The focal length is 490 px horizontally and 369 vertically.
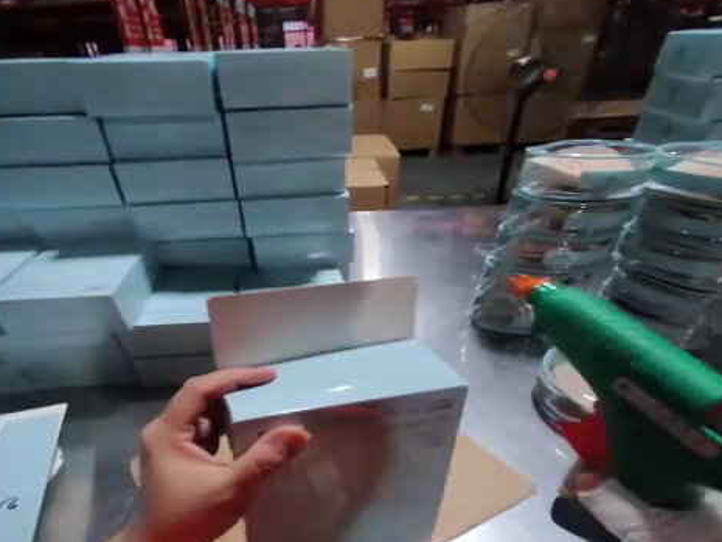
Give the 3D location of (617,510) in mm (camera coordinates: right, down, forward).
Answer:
(127, 158, 242)

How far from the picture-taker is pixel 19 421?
470 millimetres

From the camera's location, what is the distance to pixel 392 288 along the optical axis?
1.058 feet

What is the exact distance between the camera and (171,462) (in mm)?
237

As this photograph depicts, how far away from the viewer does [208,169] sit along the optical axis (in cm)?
60.9

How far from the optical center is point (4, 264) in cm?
58.4

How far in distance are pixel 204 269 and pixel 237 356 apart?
432 mm

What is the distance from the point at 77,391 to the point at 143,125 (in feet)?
1.439

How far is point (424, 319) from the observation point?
1024mm

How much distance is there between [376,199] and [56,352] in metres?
1.471

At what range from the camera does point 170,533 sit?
0.227m

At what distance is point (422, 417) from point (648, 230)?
0.537 meters

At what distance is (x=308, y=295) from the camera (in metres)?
0.298

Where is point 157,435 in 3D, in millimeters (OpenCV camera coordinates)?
(-108, 116, 242)

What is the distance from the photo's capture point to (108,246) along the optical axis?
64.8cm

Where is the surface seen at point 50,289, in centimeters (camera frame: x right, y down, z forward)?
(-34.3, 2.7, 51.1)
